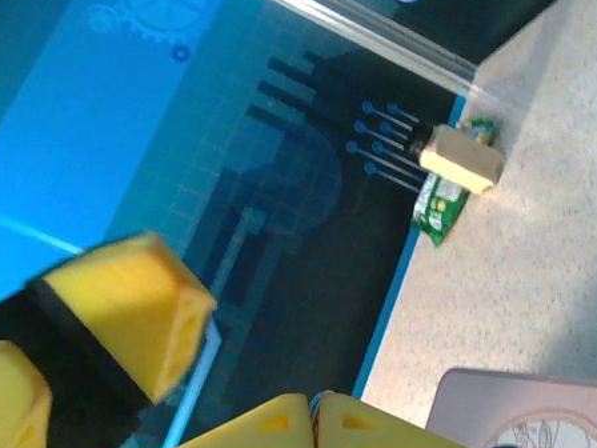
pixel (217, 374) depth (from camera) ... 731 millimetres
deeper of pixel (68, 44) and pixel (337, 436) ... pixel (68, 44)
measured distance pixel (487, 410) to pixel (337, 436) ... 242 millimetres
pixel (465, 184) depth (from camera) ... 604 millimetres
depth of pixel (487, 410) ... 283 millimetres
